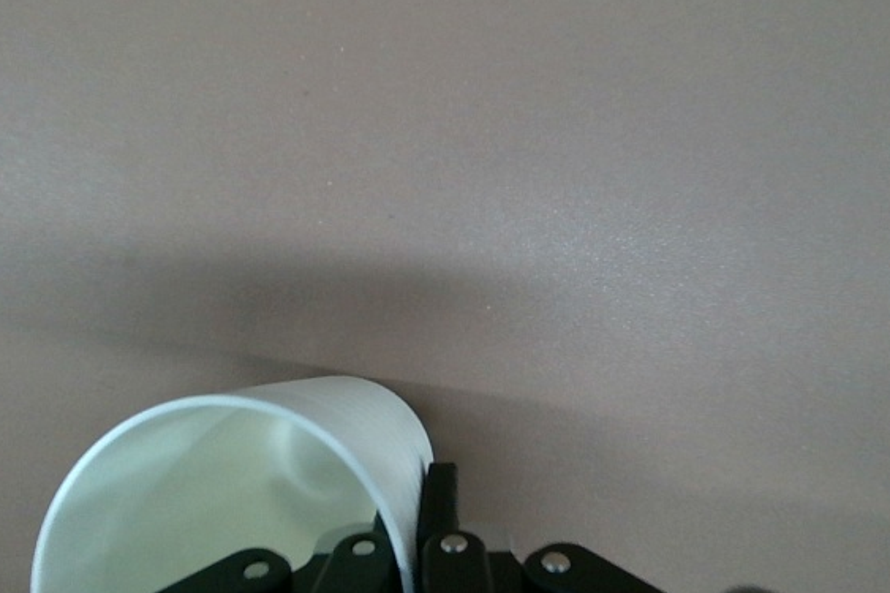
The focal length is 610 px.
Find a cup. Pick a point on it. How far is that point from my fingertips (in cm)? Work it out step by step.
Where the fingertips would meet: pixel (422, 494), depth ≈ 16.4 cm
Cup: pixel (203, 478), depth ≈ 16.4 cm
Forward = object depth − fingertip depth = 16.4 − 16.4 = 0.0 cm
Right of the fingertips ≈ -5.9 cm
Down from the fingertips ≈ -0.4 cm
Distance = √(forward² + right² + down²) = √(0.0² + (-5.9)² + (-0.4)²) = 5.9 cm
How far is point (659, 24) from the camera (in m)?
0.195
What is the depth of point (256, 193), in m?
0.197
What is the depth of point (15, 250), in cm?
19.8
